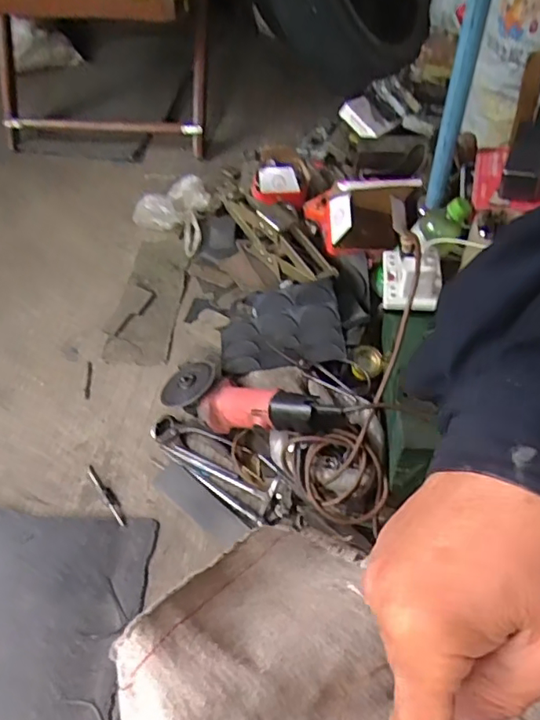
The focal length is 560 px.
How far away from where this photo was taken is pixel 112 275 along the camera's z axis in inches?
39.79

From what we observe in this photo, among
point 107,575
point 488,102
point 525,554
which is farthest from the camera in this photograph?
point 488,102

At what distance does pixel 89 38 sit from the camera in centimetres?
120.7

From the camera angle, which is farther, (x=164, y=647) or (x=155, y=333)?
(x=155, y=333)

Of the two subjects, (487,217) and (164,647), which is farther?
(487,217)

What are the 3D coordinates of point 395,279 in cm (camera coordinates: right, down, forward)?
(17.2, -11.0, 76.4)

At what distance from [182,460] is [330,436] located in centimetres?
22.3

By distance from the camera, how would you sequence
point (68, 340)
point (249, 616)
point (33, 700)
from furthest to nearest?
point (68, 340) → point (33, 700) → point (249, 616)

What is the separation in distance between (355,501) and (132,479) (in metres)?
0.32

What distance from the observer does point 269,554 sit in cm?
32.5

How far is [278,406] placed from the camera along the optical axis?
2.426ft

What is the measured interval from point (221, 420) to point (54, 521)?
25.9 centimetres

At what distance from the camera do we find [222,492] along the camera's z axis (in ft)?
2.56

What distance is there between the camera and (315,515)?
2.448ft

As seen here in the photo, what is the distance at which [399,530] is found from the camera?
219mm

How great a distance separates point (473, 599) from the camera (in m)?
0.18

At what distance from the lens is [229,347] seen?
0.87 m

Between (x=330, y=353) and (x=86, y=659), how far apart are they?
50.5 centimetres

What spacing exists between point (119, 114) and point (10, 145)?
275mm

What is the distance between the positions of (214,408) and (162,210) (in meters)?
0.40

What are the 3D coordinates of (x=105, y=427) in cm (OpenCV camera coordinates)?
(-24.9, 10.2, 84.8)

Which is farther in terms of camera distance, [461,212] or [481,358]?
[461,212]

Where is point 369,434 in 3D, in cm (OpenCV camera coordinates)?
(13.3, 10.0, 75.2)
